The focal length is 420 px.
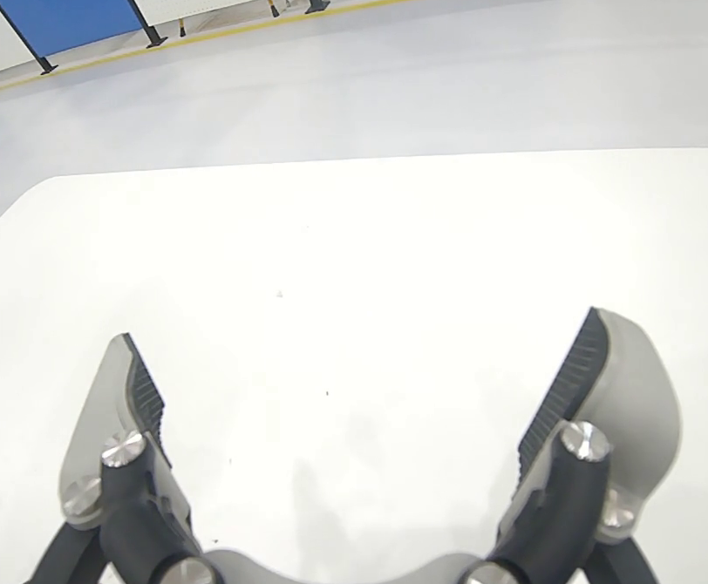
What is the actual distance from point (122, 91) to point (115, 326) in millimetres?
3303

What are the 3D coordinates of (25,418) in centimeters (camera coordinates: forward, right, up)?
(33.2, -27.8, -10.8)

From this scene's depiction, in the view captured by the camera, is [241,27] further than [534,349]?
Yes

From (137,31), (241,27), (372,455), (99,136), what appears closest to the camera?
(372,455)

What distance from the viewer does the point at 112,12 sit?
10.940 ft

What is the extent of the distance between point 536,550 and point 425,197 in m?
0.35

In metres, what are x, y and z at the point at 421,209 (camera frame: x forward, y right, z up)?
(0.381, 0.066, 0.075)

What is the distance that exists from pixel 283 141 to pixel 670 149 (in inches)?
69.08

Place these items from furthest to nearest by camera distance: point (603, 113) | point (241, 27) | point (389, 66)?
point (241, 27)
point (389, 66)
point (603, 113)

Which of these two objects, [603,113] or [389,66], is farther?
[389,66]

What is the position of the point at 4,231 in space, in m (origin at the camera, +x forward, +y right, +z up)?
(0.555, -0.489, 0.088)

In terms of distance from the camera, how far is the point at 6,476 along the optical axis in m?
0.30

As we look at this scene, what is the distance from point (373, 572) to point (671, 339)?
223mm

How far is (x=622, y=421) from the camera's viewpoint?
7.9 centimetres

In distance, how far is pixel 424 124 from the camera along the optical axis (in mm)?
1725

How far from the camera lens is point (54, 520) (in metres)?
0.27

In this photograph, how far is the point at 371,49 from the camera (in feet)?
7.50

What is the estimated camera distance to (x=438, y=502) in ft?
0.75

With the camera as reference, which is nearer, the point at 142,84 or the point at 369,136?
the point at 369,136

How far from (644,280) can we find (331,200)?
26.6 cm

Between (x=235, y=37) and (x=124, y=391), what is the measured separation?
3572 mm

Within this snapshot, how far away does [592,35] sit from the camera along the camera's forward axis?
1.82 metres

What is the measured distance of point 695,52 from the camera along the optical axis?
5.183 ft
